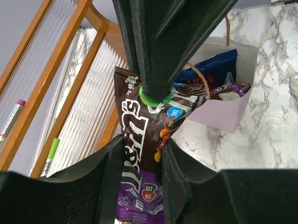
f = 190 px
Depth reading at the blue packet located at x=213, y=66? (in centimetres)
32.0 cm.
What's the z-distance of the brown-purple packet located at x=135, y=122 from the camera? (in centimetres)
12.1 cm.
From the surface at x=275, y=48, how far is the brown-purple packet located at x=135, y=122? (in centimetres)
48.9 cm.
Does the surface at x=275, y=48 lie farther from the camera than the surface at x=93, y=141? Answer yes or no.
Yes.
